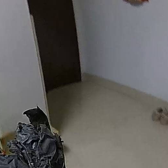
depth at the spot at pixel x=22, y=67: 1.03 m
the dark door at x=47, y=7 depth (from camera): 2.03 m
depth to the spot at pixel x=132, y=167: 1.14 m
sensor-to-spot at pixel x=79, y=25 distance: 2.33 m
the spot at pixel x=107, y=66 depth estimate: 2.23 m
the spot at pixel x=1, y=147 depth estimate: 1.01 m
